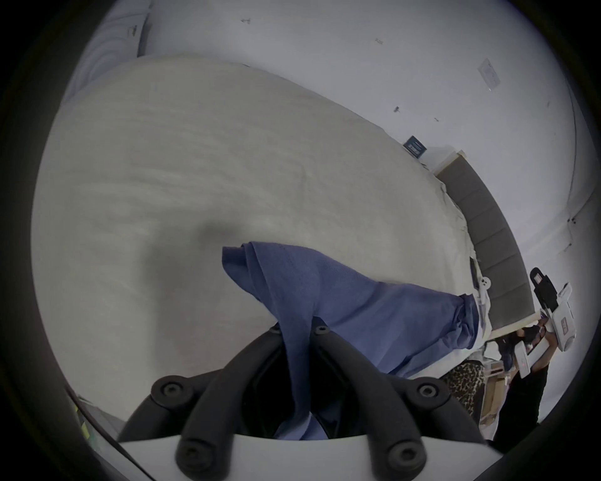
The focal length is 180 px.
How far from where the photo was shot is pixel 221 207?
0.628 feet

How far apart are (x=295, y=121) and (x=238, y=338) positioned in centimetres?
44.4

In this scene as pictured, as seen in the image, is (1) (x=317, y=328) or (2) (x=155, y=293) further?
(2) (x=155, y=293)

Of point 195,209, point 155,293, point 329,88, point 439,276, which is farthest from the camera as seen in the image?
point 329,88

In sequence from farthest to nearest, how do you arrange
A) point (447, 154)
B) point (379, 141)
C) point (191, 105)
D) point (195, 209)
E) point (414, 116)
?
point (447, 154)
point (414, 116)
point (379, 141)
point (191, 105)
point (195, 209)

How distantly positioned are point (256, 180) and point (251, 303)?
0.529 feet

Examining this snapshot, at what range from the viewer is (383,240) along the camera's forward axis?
307 mm

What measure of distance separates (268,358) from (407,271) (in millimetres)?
333

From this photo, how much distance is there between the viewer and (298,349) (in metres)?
0.085

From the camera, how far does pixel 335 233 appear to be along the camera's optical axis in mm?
256

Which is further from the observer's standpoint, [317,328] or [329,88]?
[329,88]

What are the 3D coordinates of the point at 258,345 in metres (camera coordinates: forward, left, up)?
(0.074, 0.020, -0.050)

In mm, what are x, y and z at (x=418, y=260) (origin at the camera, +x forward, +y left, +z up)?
(350, -270, -44)

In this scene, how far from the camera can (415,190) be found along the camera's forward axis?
21.85 inches

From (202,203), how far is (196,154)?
8.7cm

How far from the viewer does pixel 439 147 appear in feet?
3.033

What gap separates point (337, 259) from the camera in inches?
9.32

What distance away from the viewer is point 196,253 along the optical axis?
0.158 m

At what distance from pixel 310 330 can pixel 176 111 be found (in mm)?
397

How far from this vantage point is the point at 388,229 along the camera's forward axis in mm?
333

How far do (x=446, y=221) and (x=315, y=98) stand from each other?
78.8 centimetres

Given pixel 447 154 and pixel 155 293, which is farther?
pixel 447 154

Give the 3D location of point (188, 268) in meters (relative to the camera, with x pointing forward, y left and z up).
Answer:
(0.148, 0.109, -0.027)
